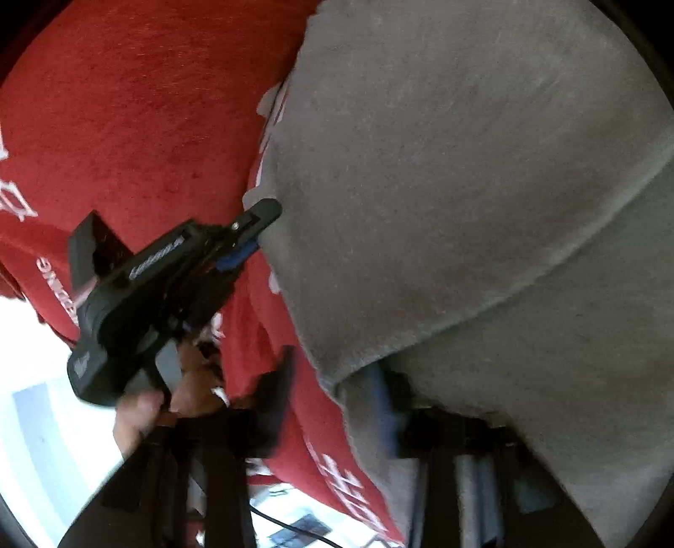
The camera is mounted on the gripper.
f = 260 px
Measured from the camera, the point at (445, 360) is 97 mm away.
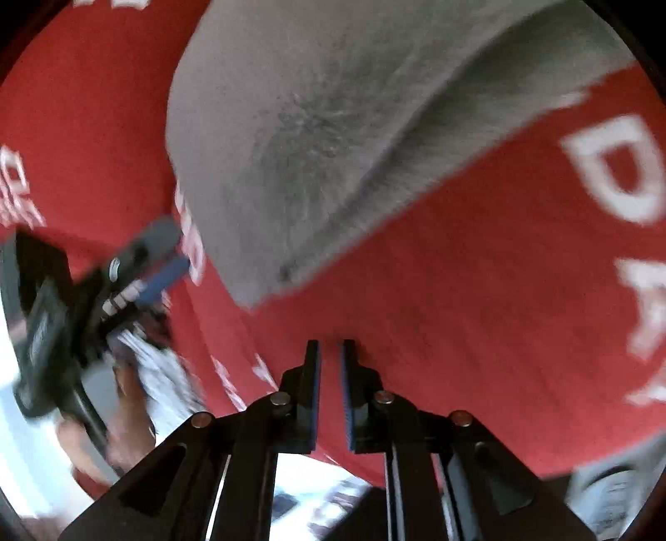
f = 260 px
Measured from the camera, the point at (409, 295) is 86 mm away.
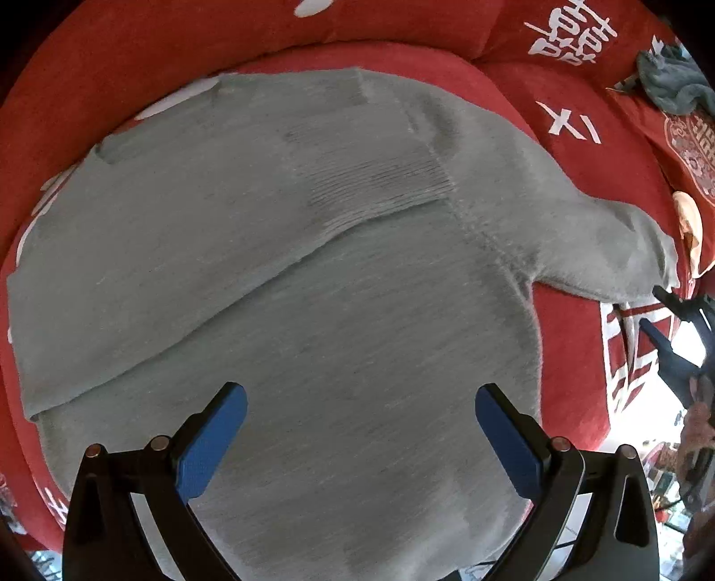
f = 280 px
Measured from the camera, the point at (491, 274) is 146 mm away.
